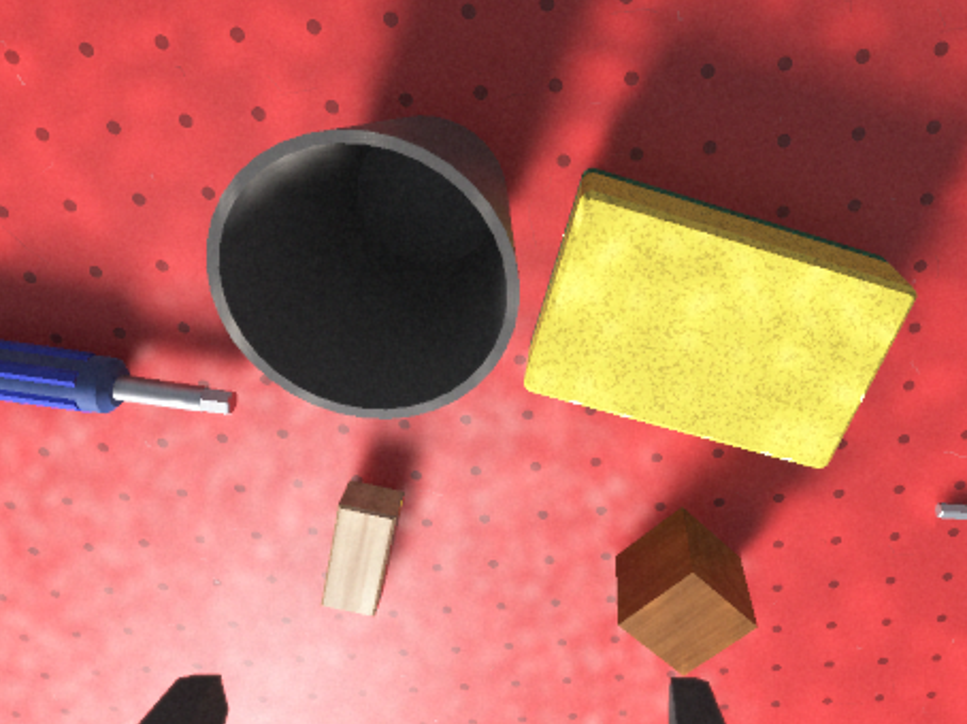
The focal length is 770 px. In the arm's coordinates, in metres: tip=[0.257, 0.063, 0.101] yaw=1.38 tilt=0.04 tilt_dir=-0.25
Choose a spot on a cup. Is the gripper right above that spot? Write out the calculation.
Cup: at (369, 265)
Where the gripper would land: (526, 297)
Error right in the picture ≈ -0.049 m
Error up in the picture ≈ 0.019 m
Picture right, in the arm's axes = (cos(yaw), sin(yaw)) = (cos(1.38), sin(1.38)) = (0.190, 0.982)
Picture up, in the arm's axes = (-sin(yaw), cos(yaw)) = (-0.982, 0.190)
Move = error right * picture right + error up * picture up = -0.049 * (0.190, 0.982) + 0.019 * (-0.982, 0.190) = (-0.028, -0.045) m
Goal = tip + move = (0.257, 0.063) + (-0.028, -0.045) = (0.229, 0.018) m
Length of the move = sqrt((-0.028)^2 + (-0.045)^2) = 0.053 m
Lined up (within 0.02 m)? 0.053 >= 0.02, so no
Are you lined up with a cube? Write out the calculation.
Cube: at (682, 593)
Where the gripper would land: (526, 297)
Error right in the picture ≈ 0.058 m
Error up in the picture ≈ -0.102 m
Picture right, in the arm's axes = (cos(yaw), sin(yaw)) = (cos(1.38), sin(1.38)) = (0.190, 0.982)
Picture up, in the arm's axes = (-sin(yaw), cos(yaw)) = (-0.982, 0.190)
Move = error right * picture right + error up * picture up = 0.058 * (0.190, 0.982) + (-0.102) * (-0.982, 0.190) = (0.111, 0.038) m
Goal = tip + move = (0.257, 0.063) + (0.111, 0.038) = (0.368, 0.101) m
Length of the move = sqrt(0.111^2 + 0.038^2) = 0.117 m
Lined up (within 0.02 m)? 0.117 >= 0.02, so no
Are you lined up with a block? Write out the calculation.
Block: at (361, 548)
Where the gripper would land: (526, 297)
Error right in the picture ≈ -0.066 m
Error up in the picture ≈ -0.100 m
Picture right, in the arm's axes = (cos(yaw), sin(yaw)) = (cos(1.38), sin(1.38)) = (0.190, 0.982)
Picture up, in the arm's axes = (-sin(yaw), cos(yaw)) = (-0.982, 0.190)
Move = error right * picture right + error up * picture up = -0.066 * (0.190, 0.982) + (-0.100) * (-0.982, 0.190) = (0.086, -0.084) m
Goal = tip + move = (0.257, 0.063) + (0.086, -0.084) = (0.343, -0.021) m
Length of the move = sqrt(0.086^2 + (-0.084)^2) = 0.120 m
Lined up (within 0.02 m)? 0.120 >= 0.02, so no
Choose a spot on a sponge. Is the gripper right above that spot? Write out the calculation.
Sponge: at (712, 320)
Where the gripper would land: (526, 297)
Error right in the picture ≈ 0.062 m
Error up in the picture ≈ 0.007 m (as if seen from straight overhead; perspective puts the point's pixel below the landing spot)
Picture right, in the arm's axes = (cos(yaw), sin(yaw)) = (cos(1.38), sin(1.38)) = (0.190, 0.982)
Picture up, in the arm's axes = (-sin(yaw), cos(yaw)) = (-0.982, 0.190)
Move = error right * picture right + error up * picture up = 0.062 * (0.190, 0.982) + 0.007 * (-0.982, 0.190) = (0.005, 0.062) m
Goal = tip + move = (0.257, 0.063) + (0.005, 0.062) = (0.262, 0.125) m
Length of the move = sqrt(0.005^2 + 0.062^2) = 0.062 m
Lined up (within 0.02 m)? 0.062 >= 0.02, so no
